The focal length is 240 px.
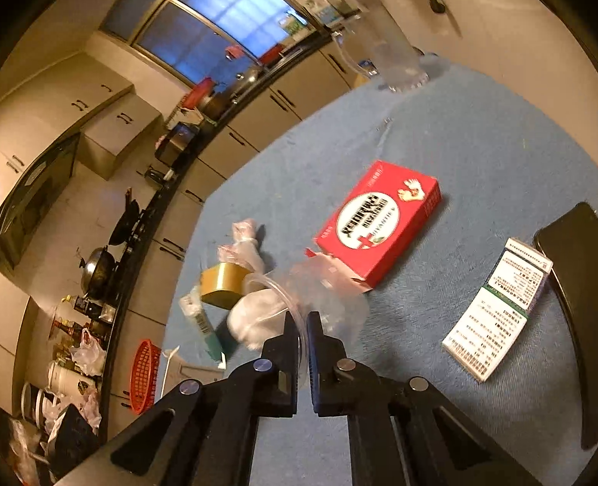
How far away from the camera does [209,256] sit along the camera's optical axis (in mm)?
440

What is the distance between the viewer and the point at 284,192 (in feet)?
1.212

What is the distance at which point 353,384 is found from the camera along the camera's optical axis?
0.219ft

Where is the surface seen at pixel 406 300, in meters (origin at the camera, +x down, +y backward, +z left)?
(0.043, -0.164, -0.083)

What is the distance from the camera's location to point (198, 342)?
317 millimetres

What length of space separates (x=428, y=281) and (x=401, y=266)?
0.028m

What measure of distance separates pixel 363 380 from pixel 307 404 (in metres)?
0.131

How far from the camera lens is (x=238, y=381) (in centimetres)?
6.6

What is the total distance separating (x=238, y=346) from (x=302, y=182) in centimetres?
24.8

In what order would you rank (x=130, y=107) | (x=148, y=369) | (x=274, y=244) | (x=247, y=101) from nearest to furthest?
(x=274, y=244) < (x=148, y=369) < (x=247, y=101) < (x=130, y=107)

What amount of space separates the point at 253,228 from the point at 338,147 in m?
0.177

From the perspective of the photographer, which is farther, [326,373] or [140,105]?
[140,105]

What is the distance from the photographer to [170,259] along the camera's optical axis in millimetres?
1088

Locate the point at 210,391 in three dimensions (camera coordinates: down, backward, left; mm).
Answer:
(50, -64, 31)

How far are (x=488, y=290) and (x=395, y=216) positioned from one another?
10.0cm

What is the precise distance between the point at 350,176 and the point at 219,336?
0.273 meters

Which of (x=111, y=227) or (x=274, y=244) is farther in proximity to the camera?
(x=111, y=227)

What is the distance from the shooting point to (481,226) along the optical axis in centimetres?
14.6

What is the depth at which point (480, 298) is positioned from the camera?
0.323 feet

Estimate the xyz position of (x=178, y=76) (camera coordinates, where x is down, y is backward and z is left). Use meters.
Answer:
(-1.491, -1.487, 1.048)

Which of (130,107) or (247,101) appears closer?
(247,101)

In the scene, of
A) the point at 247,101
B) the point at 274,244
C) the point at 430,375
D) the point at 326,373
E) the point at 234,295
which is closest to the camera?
the point at 326,373

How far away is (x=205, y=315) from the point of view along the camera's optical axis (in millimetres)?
237
